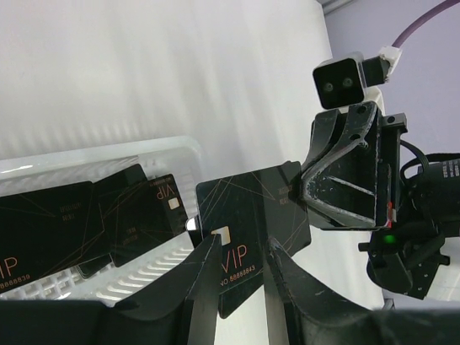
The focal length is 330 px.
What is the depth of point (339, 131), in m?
0.266
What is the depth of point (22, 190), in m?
0.200
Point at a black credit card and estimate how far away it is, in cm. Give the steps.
Location: (26, 236)
Opposite edges: (23, 193), (43, 275)
Apparent span = sqrt((43 - 23)^2 + (275 - 193)^2) = 84 px
Physical span ≈ 5.2 cm
Depth = focal length * physical span / apparent span = 330 * 5.2 / 84 = 20.4 cm
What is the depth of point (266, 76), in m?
0.483
